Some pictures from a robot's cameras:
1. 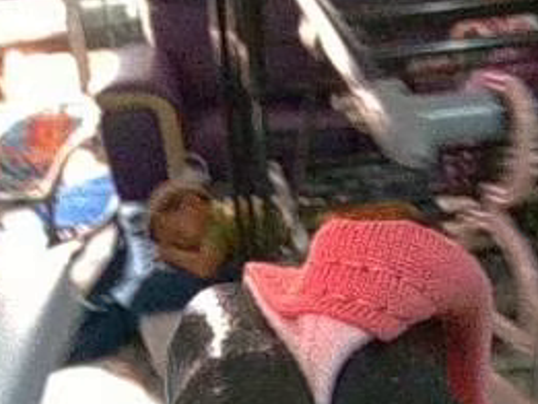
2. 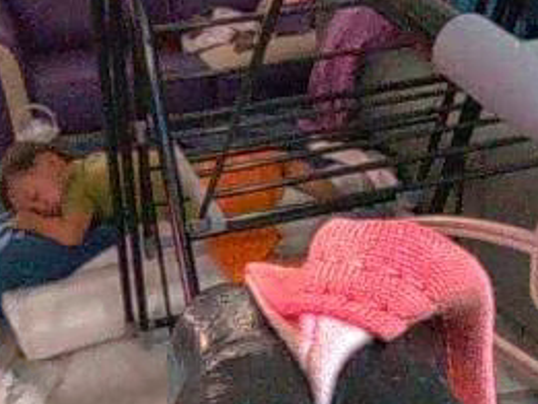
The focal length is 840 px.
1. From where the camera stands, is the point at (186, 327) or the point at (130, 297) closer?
the point at (186, 327)
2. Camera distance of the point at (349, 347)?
around 78 millimetres
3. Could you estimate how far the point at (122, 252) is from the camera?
around 1369 millimetres
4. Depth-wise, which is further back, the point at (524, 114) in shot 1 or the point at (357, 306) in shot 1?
the point at (524, 114) in shot 1
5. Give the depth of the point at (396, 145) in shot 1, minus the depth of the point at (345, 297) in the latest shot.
372 millimetres
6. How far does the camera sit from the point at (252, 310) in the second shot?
around 86 millimetres
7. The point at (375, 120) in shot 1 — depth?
around 475 millimetres
